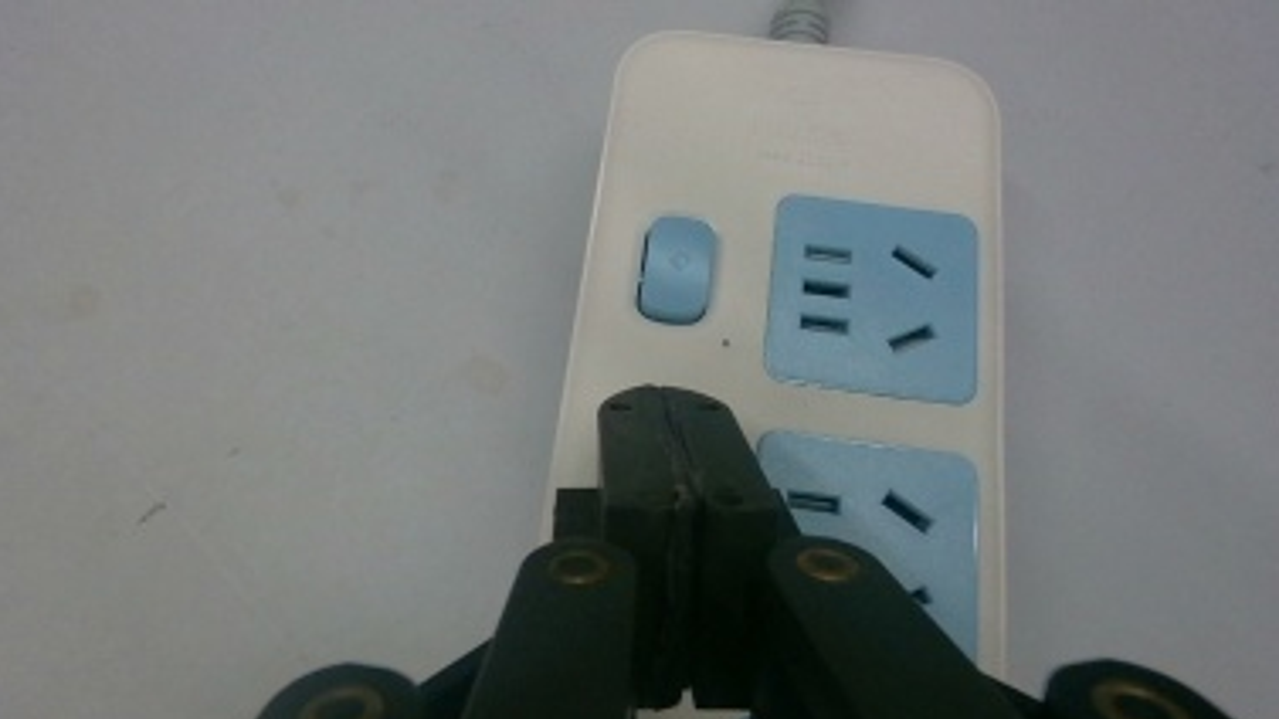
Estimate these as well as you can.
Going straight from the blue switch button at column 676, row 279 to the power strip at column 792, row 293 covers 2 centimetres.
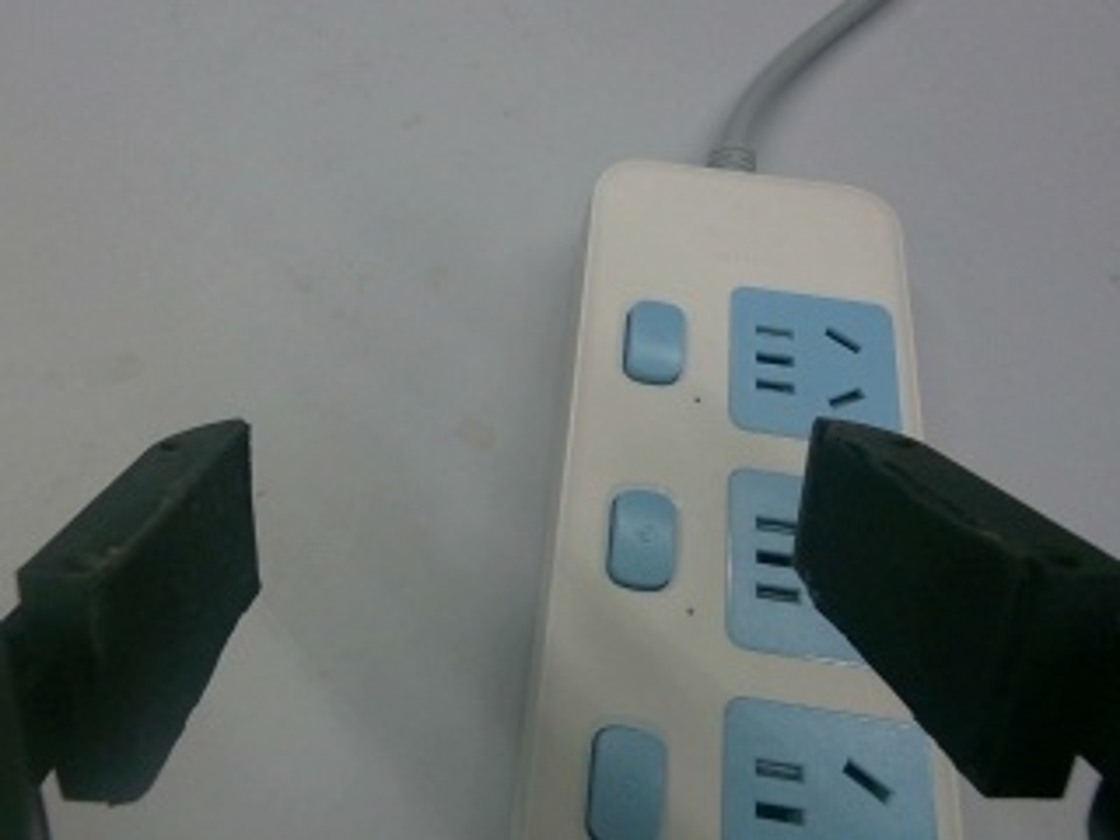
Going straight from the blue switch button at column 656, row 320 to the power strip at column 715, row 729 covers 8 centimetres.
